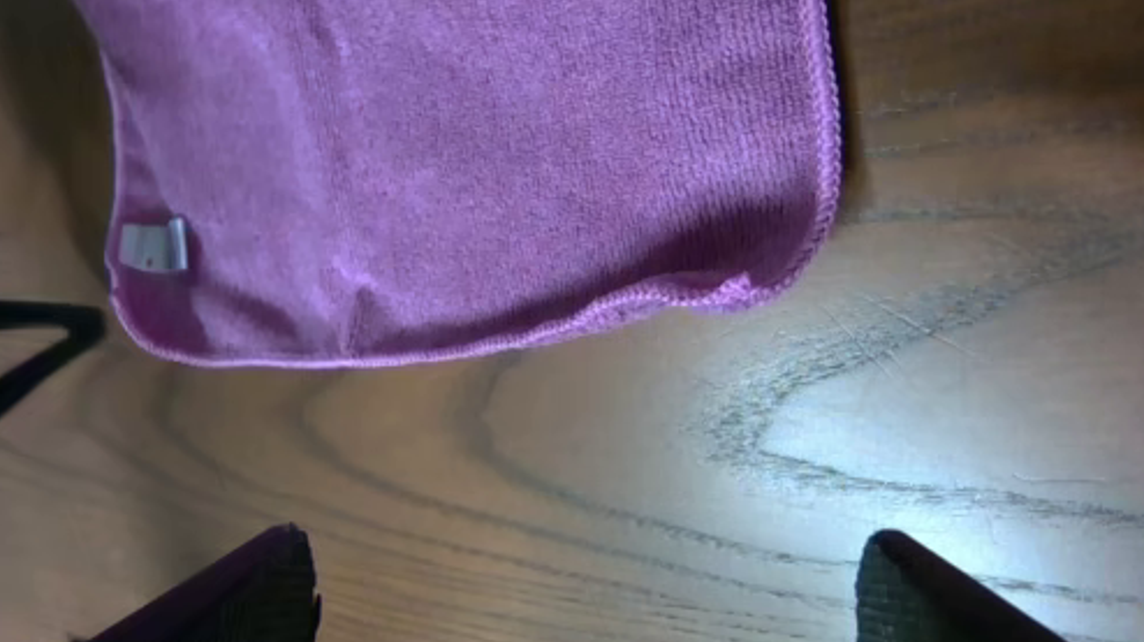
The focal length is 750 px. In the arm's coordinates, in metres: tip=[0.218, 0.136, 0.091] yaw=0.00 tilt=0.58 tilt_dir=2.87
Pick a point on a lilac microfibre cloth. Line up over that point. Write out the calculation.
Lilac microfibre cloth: pixel (475, 105)
Going straight down, the gripper lands at: (811, 357)
Error right in the image ≈ -0.100 m
Error up in the image ≈ 0.056 m
Image right, in the arm's axes = (cos(yaw), sin(yaw)) = (cos(0.00), sin(0.00)) = (1.000, 0.000)
Image up, in the arm's axes = (-sin(yaw), cos(yaw)) = (0.000, 1.000)
Move = error right × image right + error up × image up = -0.100 × (1.000, 0.000) + 0.056 × (0.000, 1.000) = (-0.100, 0.056) m
Goal = tip + move = (0.218, 0.136) + (-0.100, 0.056) = (0.118, 0.192) m
Distance to move = √((-0.100)² + 0.056²) = 0.115 m
Lined up already (within 0.02 m)? 0.115 ≥ 0.02, so no
